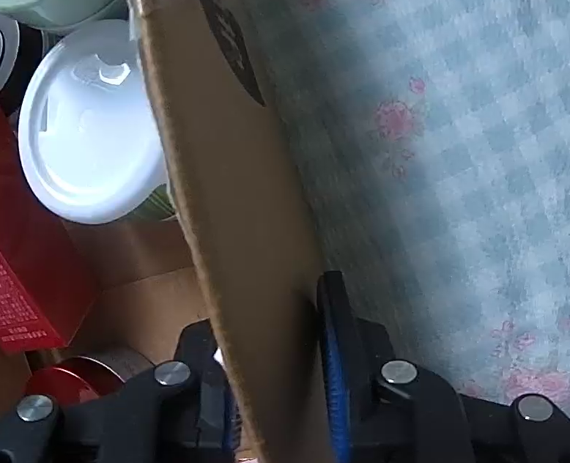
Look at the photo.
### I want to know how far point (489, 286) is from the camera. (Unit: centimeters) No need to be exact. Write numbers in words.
thirty-two centimetres

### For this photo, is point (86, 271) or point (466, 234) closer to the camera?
point (466, 234)

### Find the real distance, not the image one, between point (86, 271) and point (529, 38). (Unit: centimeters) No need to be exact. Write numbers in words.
forty-four centimetres

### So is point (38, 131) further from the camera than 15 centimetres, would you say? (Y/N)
Y

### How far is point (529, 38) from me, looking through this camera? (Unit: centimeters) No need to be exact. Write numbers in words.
thirty centimetres

